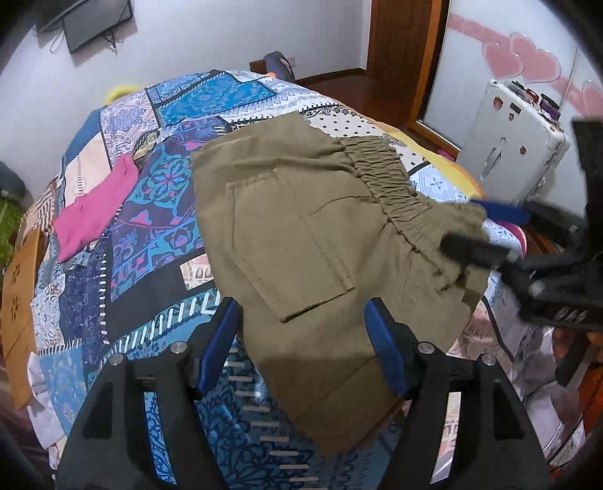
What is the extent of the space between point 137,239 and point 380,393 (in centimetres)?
24.0

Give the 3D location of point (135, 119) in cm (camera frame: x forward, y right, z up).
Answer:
(42.6, -44.1, 32.8)

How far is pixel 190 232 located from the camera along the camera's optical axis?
18.7 centimetres

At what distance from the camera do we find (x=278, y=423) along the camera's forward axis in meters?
0.093

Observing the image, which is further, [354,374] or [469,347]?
[469,347]

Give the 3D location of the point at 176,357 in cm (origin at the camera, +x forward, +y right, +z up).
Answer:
(6.3, -4.3, -3.9)

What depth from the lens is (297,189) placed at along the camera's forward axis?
16.3 centimetres

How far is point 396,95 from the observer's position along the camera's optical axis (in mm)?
1586

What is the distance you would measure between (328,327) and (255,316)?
0.038 meters

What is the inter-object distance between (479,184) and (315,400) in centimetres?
108.2

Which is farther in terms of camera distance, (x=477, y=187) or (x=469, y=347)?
(x=477, y=187)

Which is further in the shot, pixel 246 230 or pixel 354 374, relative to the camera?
pixel 246 230

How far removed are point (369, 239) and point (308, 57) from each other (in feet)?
6.662

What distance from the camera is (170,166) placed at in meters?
0.255

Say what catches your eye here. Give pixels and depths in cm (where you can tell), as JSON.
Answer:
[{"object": "patchwork bedspread", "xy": [158, 211], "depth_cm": 21.0}, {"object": "olive pants", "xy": [302, 234], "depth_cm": 13.8}, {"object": "pink cloth", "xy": [94, 211]}, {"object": "elastic waistband", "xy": [384, 189], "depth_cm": 16.6}]

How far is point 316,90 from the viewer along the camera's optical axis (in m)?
1.583

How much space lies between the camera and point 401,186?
0.168 metres

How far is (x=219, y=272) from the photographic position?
134 mm
